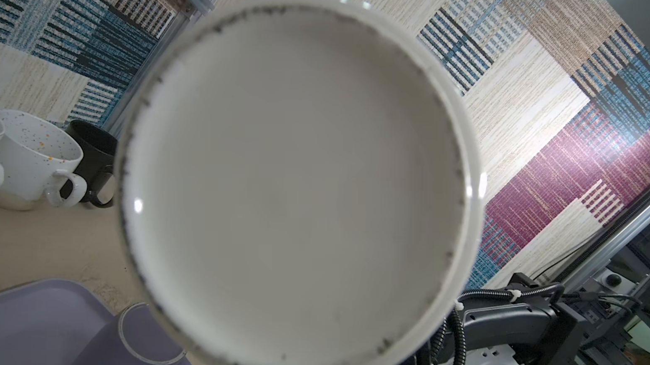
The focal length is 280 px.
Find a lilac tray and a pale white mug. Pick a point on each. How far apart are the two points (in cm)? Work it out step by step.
Lilac tray: pixel (11, 339), depth ≈ 27.3 cm
Pale white mug: pixel (39, 155), depth ≈ 34.2 cm
Difference across the image ≈ 18.8 cm
Depth difference = 34.2 - 27.3 = 6.9 cm
Total distance = √(difference across the image² + depth difference²) = √(18.8² + 6.9²) = 20.0 cm
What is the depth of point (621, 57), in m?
0.586
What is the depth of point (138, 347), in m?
0.268
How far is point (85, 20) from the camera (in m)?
0.511
